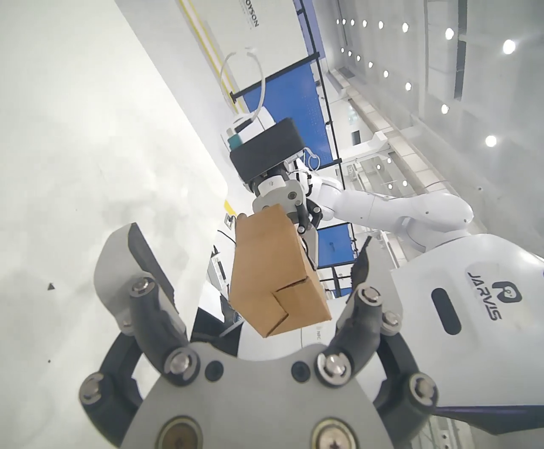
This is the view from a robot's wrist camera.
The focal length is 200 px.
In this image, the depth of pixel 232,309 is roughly 1.003 meters.
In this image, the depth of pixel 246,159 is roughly 0.186 meters.
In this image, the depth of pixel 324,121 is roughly 2.773 meters.
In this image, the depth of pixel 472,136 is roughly 3.552 meters.
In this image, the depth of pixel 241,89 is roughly 2.635 meters.
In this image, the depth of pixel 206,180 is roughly 0.602 meters.
